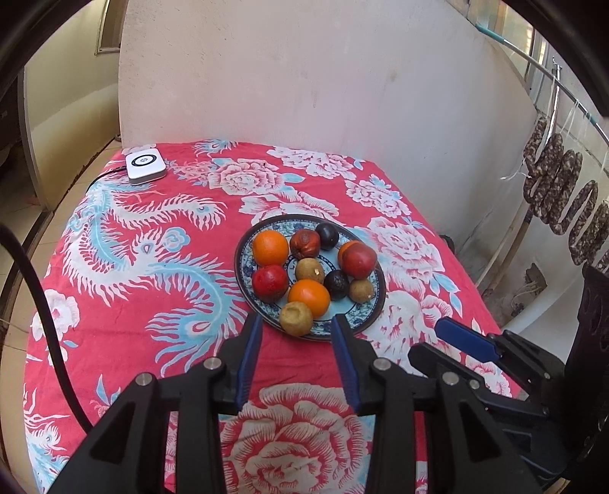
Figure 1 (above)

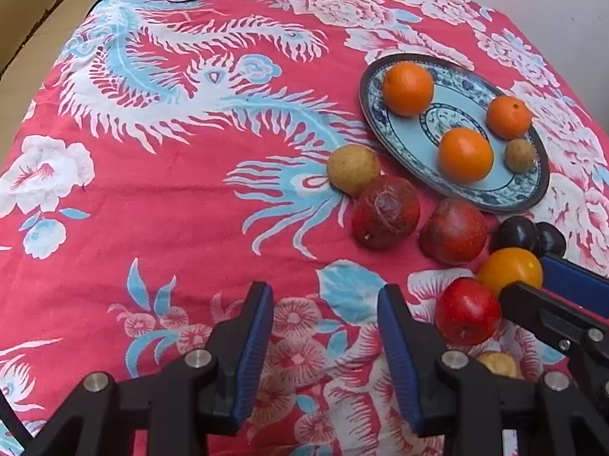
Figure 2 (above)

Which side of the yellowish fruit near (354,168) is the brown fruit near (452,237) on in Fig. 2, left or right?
right

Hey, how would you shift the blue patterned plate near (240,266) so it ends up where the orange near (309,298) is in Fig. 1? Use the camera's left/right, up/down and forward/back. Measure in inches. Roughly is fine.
right 2 inches, down 1 inch, back 1 inch

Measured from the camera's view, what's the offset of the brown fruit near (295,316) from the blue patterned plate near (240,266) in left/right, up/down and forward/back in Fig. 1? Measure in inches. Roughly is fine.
right 2 inches, down 1 inch, back 2 inches

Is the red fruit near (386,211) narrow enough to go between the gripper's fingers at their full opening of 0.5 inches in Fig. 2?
no

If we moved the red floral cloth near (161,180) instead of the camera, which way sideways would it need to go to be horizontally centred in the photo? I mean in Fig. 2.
right

